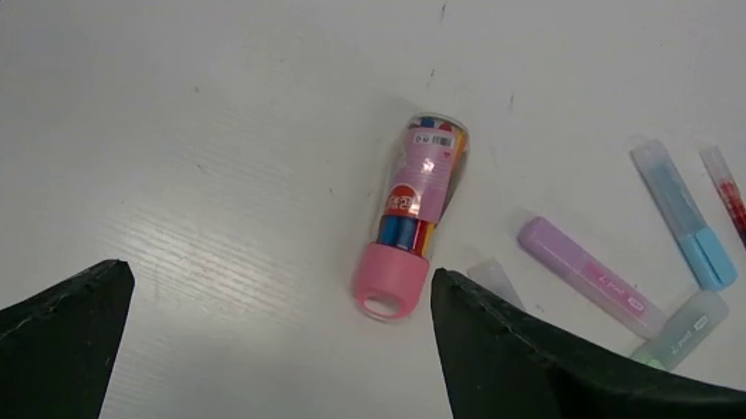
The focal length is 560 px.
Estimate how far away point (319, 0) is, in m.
0.412
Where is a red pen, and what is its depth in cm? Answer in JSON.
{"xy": [715, 164], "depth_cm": 42.4}
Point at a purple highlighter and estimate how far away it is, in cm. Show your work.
Position in the image: (542, 239)
Edge pixels: (525, 226), (659, 331)
Apparent size = √((659 - 525)² + (331 - 226)²) = 170 px
Physical size ≈ 12.1 cm
Depth = focal length × physical size / apparent size = 560 × 12.1 / 170 = 39.9 cm
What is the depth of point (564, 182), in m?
0.407
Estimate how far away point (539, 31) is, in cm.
42.9
